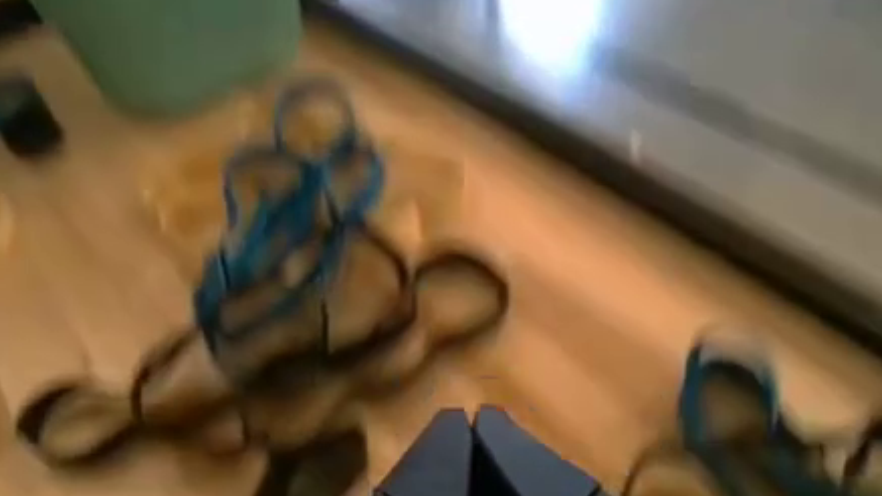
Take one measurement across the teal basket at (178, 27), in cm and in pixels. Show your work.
True size ≈ 15.3 cm
Opposite edges: (65, 37), (297, 37)
Apparent size = 297 − 65 = 232 px
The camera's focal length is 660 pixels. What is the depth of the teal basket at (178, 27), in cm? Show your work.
Depth = focal length × true size ÷ apparent size = 660 × 15.3 ÷ 232 = 43.5 cm
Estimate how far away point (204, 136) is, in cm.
45.0
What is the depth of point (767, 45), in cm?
204.6
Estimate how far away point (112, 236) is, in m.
0.392
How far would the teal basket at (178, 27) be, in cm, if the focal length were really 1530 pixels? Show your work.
Depth = focal length × true size ÷ apparent size = 1530 × 15.3 ÷ 232 = 100.9 cm
